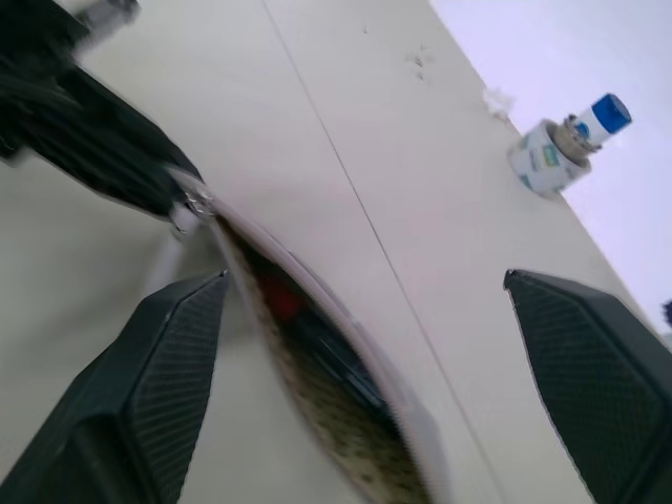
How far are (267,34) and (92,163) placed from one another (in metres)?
0.34

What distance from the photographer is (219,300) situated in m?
0.10

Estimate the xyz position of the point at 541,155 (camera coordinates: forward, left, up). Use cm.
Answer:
(52.8, -27.0, 12.4)

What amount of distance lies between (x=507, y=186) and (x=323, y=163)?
0.28 metres

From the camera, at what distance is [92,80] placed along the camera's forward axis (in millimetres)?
139

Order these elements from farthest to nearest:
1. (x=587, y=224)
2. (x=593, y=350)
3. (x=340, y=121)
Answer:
(x=587, y=224) → (x=340, y=121) → (x=593, y=350)

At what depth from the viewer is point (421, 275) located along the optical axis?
353mm

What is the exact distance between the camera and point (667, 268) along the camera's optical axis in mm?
516

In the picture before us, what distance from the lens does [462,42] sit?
69.5 centimetres

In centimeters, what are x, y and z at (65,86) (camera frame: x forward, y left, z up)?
(13.4, 8.7, 5.4)

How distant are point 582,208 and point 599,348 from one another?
23.81 inches

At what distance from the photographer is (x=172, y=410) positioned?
0.217ft

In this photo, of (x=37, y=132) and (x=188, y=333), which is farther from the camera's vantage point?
(x=37, y=132)

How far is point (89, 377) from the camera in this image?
0.200 ft

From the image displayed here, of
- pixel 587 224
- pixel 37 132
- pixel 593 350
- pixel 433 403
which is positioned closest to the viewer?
pixel 593 350

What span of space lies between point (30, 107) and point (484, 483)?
0.32 meters

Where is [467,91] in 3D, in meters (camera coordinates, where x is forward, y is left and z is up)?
(0.612, -0.203, 0.239)

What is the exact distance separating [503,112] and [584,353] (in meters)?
0.63

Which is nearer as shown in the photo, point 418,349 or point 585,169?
point 418,349

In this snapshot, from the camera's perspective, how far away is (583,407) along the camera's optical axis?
0.07m

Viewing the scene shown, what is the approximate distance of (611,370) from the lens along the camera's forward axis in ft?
0.21

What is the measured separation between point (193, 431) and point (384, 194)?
0.33m

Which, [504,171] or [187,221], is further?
[504,171]
